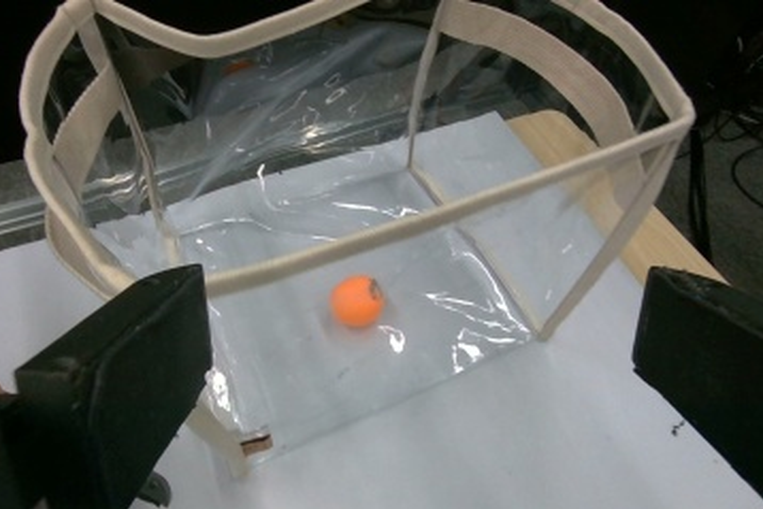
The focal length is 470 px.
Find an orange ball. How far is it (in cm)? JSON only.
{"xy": [356, 294], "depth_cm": 35.9}
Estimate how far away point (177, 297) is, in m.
0.074
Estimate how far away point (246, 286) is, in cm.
13.9
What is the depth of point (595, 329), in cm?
37.3
